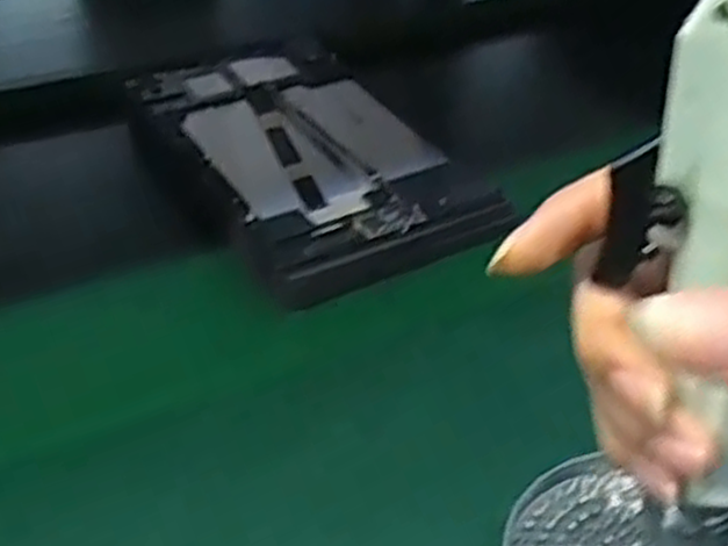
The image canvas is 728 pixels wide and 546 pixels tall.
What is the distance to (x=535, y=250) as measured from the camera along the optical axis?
227mm

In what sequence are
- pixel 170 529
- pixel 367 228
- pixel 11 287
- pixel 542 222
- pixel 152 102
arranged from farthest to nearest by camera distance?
1. pixel 11 287
2. pixel 152 102
3. pixel 367 228
4. pixel 170 529
5. pixel 542 222

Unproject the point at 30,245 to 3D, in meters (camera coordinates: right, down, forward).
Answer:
(-0.387, -0.032, 1.044)

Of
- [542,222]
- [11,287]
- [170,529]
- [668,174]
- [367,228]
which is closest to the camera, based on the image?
[668,174]

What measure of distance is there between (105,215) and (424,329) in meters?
0.674

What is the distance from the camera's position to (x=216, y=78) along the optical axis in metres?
0.632

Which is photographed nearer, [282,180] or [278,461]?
[278,461]

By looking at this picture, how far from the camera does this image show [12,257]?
3.397ft

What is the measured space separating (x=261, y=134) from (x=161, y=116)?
67 mm

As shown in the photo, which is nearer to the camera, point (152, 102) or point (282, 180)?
point (282, 180)

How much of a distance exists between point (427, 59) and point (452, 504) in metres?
0.918

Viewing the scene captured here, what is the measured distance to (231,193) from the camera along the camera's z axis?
0.521 meters

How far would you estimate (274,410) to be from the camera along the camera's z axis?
448 mm

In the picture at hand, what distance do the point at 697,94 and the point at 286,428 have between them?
11.77 inches

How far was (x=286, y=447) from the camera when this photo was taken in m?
0.439

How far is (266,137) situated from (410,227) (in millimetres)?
130

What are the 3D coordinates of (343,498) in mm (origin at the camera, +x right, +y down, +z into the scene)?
(-10, 106, 429)

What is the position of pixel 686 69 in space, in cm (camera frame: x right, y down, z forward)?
(6.5, -4.1, 18.7)

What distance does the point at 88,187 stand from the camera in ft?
3.500

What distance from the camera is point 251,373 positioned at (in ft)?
1.506

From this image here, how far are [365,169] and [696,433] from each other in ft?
1.114

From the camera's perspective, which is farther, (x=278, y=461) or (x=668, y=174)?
(x=278, y=461)

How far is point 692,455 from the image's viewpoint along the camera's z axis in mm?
223
